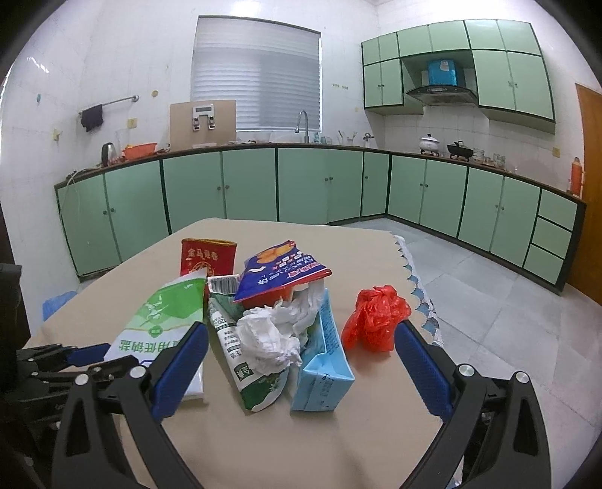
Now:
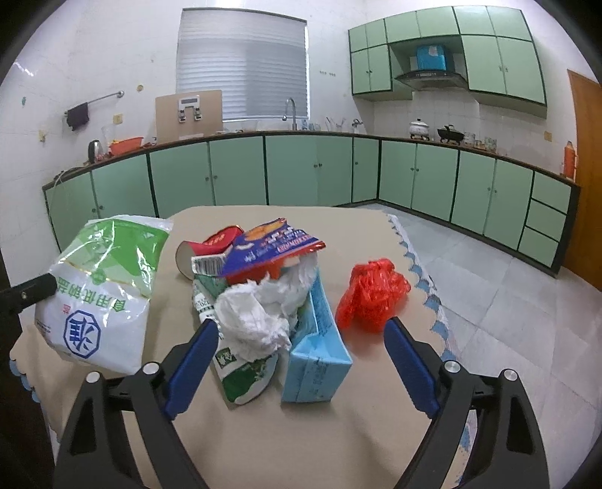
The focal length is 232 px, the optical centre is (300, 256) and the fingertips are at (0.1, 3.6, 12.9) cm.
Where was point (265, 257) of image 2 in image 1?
[277, 281]
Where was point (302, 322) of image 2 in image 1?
[311, 340]
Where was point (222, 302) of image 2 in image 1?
[242, 326]
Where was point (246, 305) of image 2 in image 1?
[264, 328]
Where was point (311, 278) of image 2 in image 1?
[320, 301]
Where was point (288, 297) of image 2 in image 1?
[299, 319]
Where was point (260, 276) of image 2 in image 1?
[274, 300]
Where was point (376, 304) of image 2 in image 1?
[378, 328]
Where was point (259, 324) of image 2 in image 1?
[275, 345]
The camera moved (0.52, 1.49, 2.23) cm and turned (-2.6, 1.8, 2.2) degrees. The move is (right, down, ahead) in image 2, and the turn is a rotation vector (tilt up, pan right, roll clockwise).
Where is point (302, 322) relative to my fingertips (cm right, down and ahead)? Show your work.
Same point in image 1: (311, 340)
Lens distortion: small
Without the rotation = (311, 340) rotated by (2.6, -1.8, -2.2) degrees = (307, 328)
Disparity in y = 328 - 322 = 6 px, too small to triangulate
Depth by eye: about 17.3 cm
Right of the camera: about 0.1 cm
Down from the camera: about 5.1 cm
Offset = (right, down, depth) - fingertips = (0.1, 5.1, 17.3) - (0.1, 3.6, 12.9) = (0.0, 1.5, 4.4) cm
If I closed now, would that point be between the fingertips? no
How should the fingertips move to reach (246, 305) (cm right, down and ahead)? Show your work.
Same point in image 1: (264, 328)
Lens distortion: small
Without the rotation = (264, 328) rotated by (2.6, -1.8, -2.2) degrees = (260, 318)
Disparity in x = 260 - 246 = 14 px
Pixels from centre = 260 - 300 = -40 px
Depth = (focal length * move right - pixels from centre * move ahead) / disparity = (232 * 0.52 - (-40) * 2.23) / 14 = (120.64 - (-89.2)) / 14 = 209.84 / 14 = 15.0 cm
Right of the camera: about -3.6 cm
Down from the camera: about 3.3 cm
Offset = (right, down, depth) - fingertips = (-3.6, 3.3, 15.0) - (0.1, 3.6, 12.9) = (-3.7, -0.3, 2.1) cm
If I closed now, would that point be between the fingertips? no
